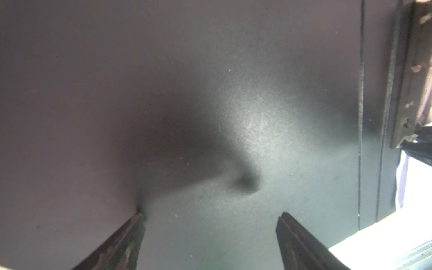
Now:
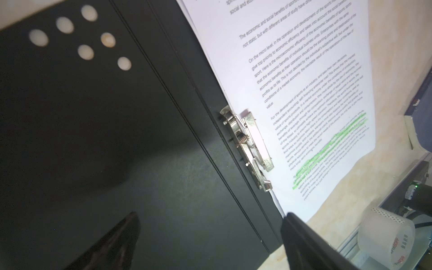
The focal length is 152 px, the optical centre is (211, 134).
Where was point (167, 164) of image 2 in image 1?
[307, 81]
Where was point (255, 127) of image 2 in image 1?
out of view
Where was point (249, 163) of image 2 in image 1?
[415, 104]
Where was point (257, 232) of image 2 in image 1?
[358, 203]
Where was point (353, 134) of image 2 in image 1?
out of view
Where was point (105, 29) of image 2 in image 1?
out of view
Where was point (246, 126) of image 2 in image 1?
out of view
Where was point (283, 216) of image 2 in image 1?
[397, 191]
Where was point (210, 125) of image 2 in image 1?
[387, 23]
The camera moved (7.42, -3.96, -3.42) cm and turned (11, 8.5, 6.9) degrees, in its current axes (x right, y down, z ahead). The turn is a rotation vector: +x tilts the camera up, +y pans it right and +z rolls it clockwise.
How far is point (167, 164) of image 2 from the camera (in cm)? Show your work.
Match in image 1: (307, 81)
Lens distortion: small
Corrected for the turn = (307, 81) rotated by (-11, -8.5, -6.9) degrees = (270, 106)
Disparity in x = 270 - 167 = 103 px
Pixels from centre = 270 - 211 = 59 px
Depth = (focal length * move right - pixels from centre * move ahead) / disparity = (152 * 7.42 - 59 * (-3.42)) / 103 = (1127.84 - (-201.78)) / 103 = 1329.62 / 103 = 12.9 cm
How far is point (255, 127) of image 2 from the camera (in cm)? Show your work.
Match in image 1: out of view, so can't triangulate
Estimated depth ~ 15.1 cm
